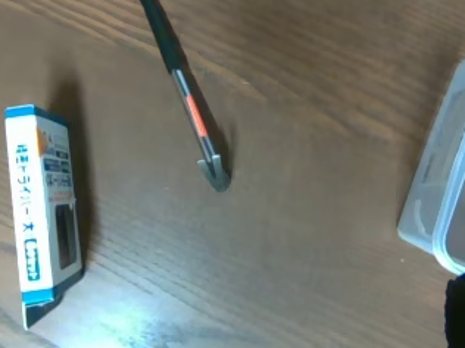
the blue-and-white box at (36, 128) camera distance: 32.6 cm
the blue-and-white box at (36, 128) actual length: 13.3 cm
